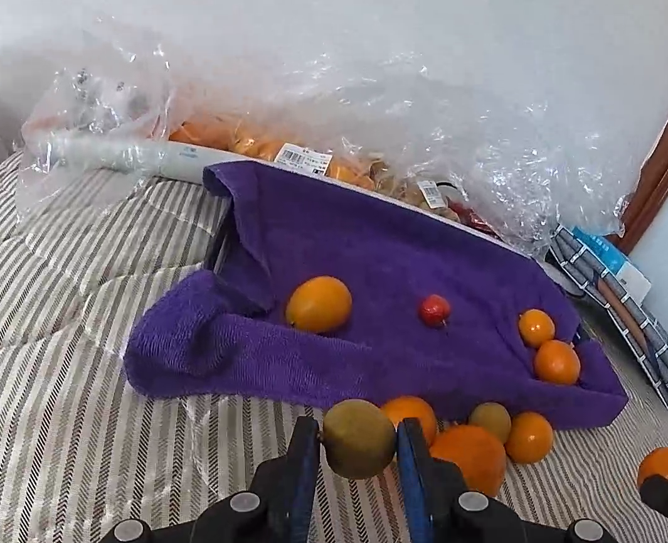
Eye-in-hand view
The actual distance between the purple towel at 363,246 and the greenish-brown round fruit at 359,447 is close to 24.4 centimeters.
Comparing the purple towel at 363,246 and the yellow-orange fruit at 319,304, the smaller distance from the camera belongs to the yellow-orange fruit.
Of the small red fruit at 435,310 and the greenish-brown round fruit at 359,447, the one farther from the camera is the small red fruit.
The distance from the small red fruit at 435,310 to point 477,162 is 28.6 centimeters.
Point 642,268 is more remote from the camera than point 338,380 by 41.7 centimeters.
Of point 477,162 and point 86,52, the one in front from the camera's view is point 86,52.
